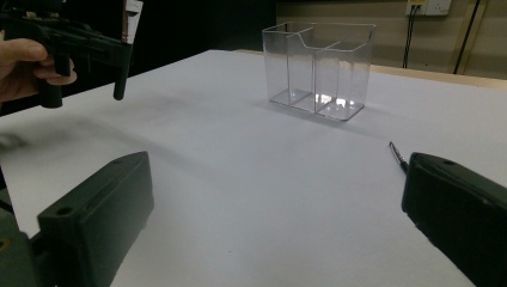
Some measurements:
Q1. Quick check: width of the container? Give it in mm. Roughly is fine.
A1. 132 mm.

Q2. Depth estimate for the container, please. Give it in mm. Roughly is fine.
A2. 305 mm.

